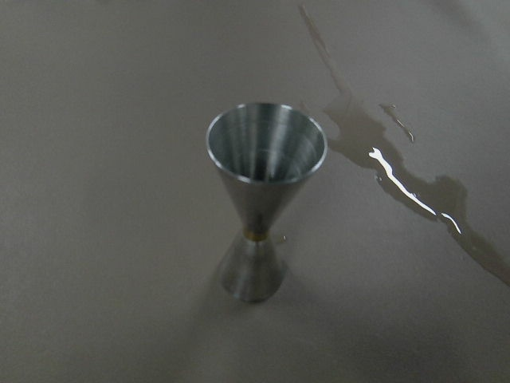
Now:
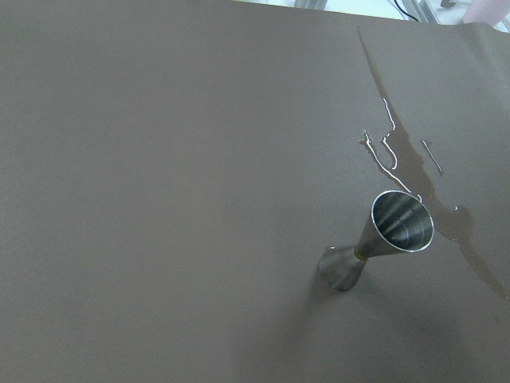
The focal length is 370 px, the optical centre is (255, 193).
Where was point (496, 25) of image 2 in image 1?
out of view
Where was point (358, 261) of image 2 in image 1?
[254, 245]
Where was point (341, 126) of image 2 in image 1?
[269, 98]
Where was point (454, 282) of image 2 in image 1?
[443, 281]
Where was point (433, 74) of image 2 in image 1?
[393, 38]
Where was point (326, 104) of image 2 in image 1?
[250, 77]
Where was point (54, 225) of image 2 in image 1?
out of view
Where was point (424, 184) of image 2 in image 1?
[386, 153]
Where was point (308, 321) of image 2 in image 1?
[190, 356]
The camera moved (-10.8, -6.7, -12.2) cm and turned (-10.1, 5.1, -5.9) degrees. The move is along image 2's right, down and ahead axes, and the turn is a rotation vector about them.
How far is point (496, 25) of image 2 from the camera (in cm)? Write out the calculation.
Match in image 1: out of view, so can't triangulate
Depth by eye ≈ 68.2 cm
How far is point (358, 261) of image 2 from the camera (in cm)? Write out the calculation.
Match in image 1: (254, 245)
Lens distortion: small
Without the rotation = (254, 245) rotated by (10.1, -5.1, 5.9) degrees = (219, 178)
Shift in x = 219 - 358 = -139 px
Pixels from centre = 219 - 255 = -36 px
Depth = (focal length × move right - pixels from centre × move ahead) / shift = (370 × (-10.8) - (-36) × (-12.2)) / (-139) = (-3996 - 439.2) / (-139) = -4435.2 / (-139) = 31.9 cm
